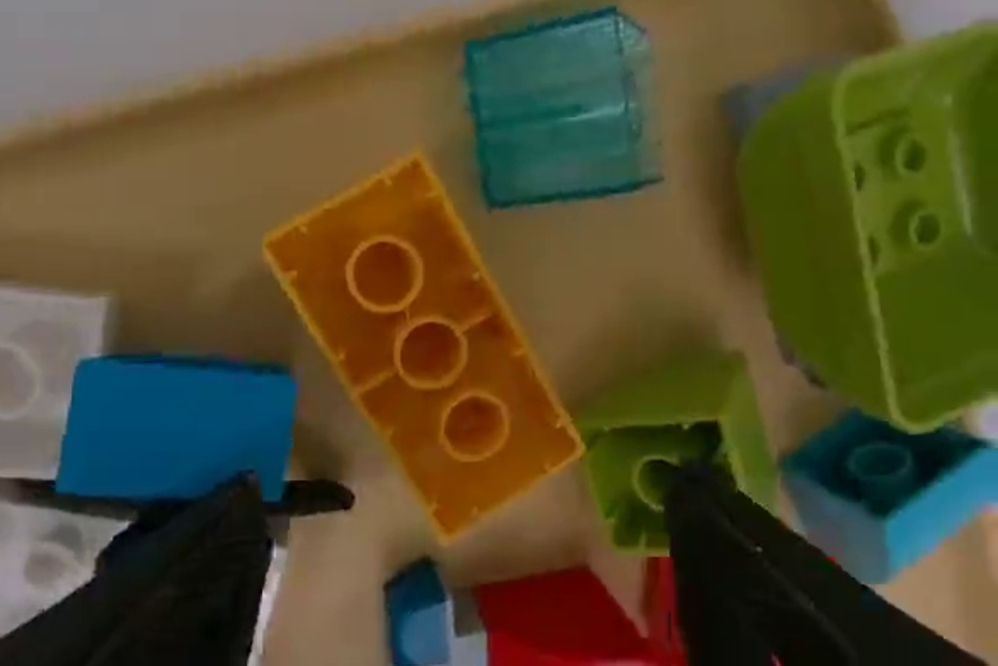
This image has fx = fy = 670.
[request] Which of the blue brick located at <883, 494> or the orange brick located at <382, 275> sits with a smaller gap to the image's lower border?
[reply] the blue brick
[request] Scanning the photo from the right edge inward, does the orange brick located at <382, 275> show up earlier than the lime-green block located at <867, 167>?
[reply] no
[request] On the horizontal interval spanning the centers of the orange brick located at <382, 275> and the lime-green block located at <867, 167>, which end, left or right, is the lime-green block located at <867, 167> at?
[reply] right
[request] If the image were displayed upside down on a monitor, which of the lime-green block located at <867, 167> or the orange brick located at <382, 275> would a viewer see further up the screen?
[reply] the orange brick
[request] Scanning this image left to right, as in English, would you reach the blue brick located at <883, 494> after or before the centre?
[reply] after
